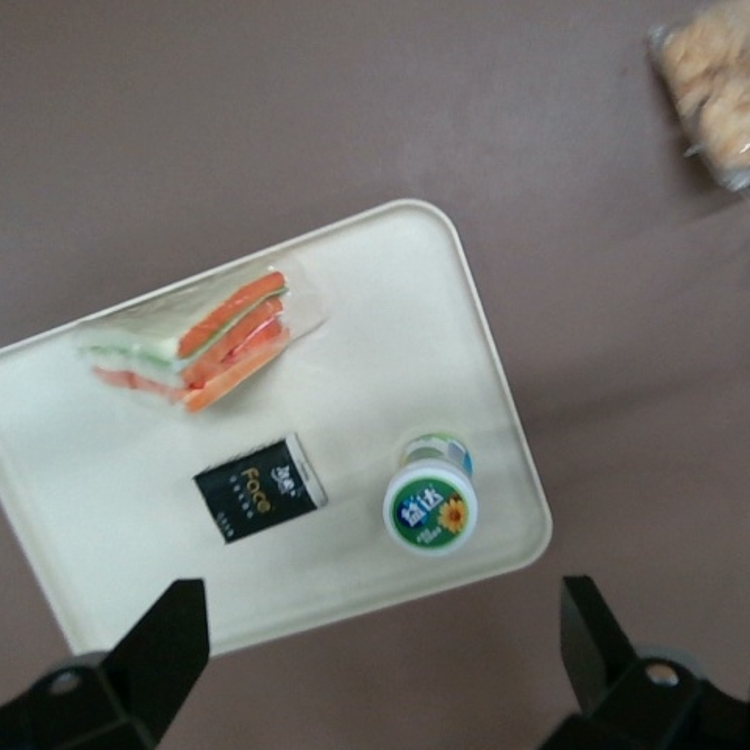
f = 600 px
the black packet near (261, 486) horizontal offset from tool tip:
left 102 millimetres
axial distance tip to the black packet near (261, 486):
243 millimetres
